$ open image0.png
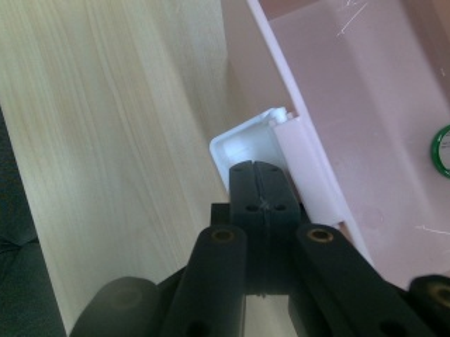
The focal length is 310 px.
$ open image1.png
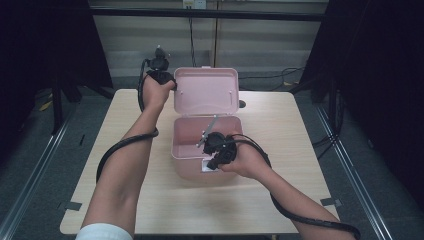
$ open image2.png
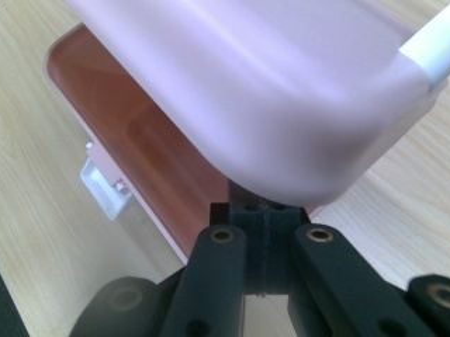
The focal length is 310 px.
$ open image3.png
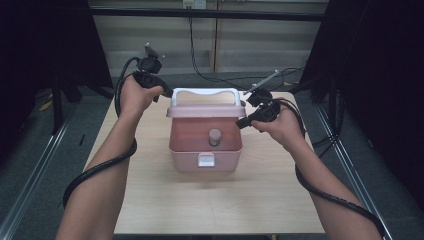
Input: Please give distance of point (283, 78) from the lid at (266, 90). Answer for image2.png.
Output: It comes to 0.5 centimeters.
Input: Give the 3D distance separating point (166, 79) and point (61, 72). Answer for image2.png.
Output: Around 18.3 centimeters, point to point.
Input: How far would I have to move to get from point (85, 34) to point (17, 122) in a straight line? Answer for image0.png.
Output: Around 8.1 centimeters, point to point.
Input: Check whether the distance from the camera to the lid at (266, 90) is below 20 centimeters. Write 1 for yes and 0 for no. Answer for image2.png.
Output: 1
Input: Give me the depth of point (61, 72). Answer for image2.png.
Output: Around 23.6 centimeters.
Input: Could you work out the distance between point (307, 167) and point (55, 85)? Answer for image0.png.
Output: The distance is about 20.9 centimeters.
